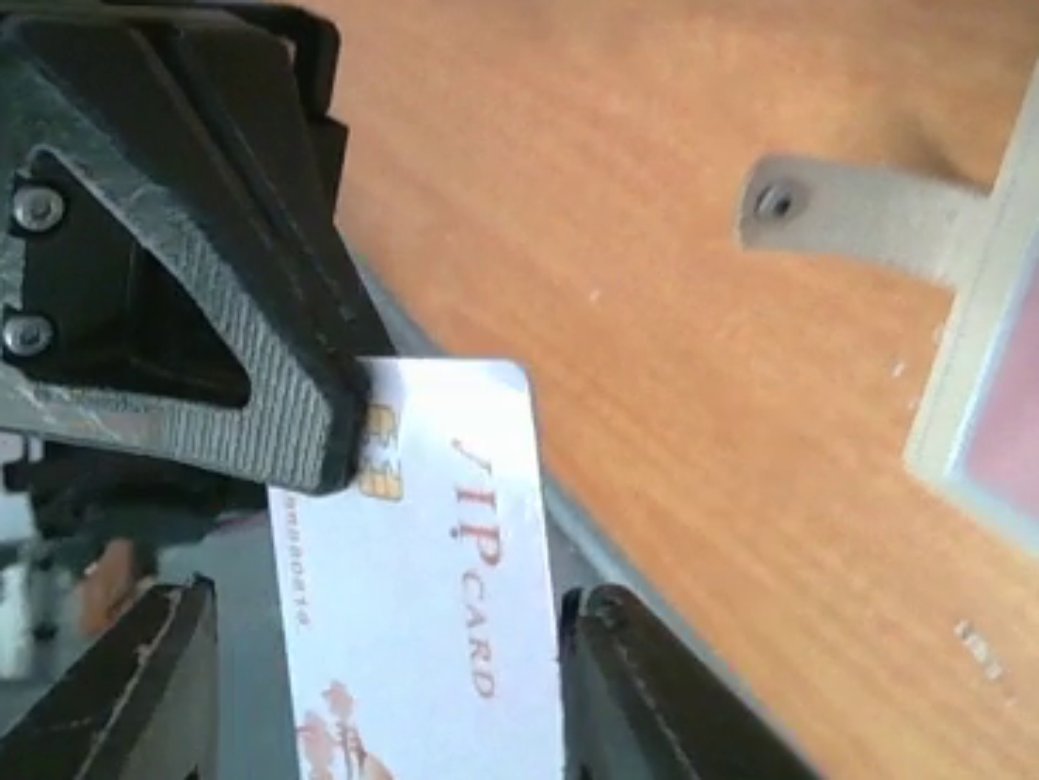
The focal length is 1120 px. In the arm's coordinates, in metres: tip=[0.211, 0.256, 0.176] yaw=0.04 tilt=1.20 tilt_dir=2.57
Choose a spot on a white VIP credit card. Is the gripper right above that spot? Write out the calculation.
White VIP credit card: pixel (410, 577)
Going straight down, the gripper lands: right of the image
Gap right in the image ≈ -0.029 m
Gap up in the image ≈ -0.001 m
Image right, in the arm's axes = (cos(yaw), sin(yaw)) = (cos(0.04), sin(0.04)) = (0.999, 0.040)
Image up, in the arm's axes = (-sin(yaw), cos(yaw)) = (-0.040, 0.999)
Move = gap right × image right + gap up × image up = -0.029 × (0.999, 0.040) + (-0.001) × (-0.040, 0.999) = (-0.029, -0.002) m
New position = tip + move = (0.211, 0.256) + (-0.029, -0.002) = (0.182, 0.254) m
Length of the move = √((-0.029)² + (-0.002)²) = 0.029 m
Lined up (within 0.02 m)? 0.029 ≥ 0.02, so no
